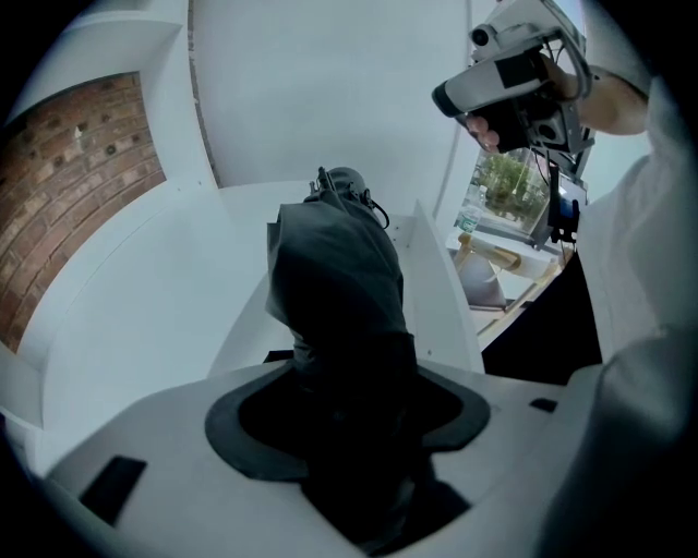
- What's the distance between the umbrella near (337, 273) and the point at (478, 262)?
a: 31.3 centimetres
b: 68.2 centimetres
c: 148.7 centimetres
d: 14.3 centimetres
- b
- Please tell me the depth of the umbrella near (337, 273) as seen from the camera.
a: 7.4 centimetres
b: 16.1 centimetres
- a
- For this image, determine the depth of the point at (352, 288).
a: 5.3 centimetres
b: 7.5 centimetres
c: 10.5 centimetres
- b
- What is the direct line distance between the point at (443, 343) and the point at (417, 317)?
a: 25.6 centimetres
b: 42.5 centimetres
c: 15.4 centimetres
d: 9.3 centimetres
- d
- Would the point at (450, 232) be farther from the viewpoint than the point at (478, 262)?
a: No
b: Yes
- b
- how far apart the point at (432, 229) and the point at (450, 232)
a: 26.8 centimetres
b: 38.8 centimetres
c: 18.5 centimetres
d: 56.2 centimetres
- d
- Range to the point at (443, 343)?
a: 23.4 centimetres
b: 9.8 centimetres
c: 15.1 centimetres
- c
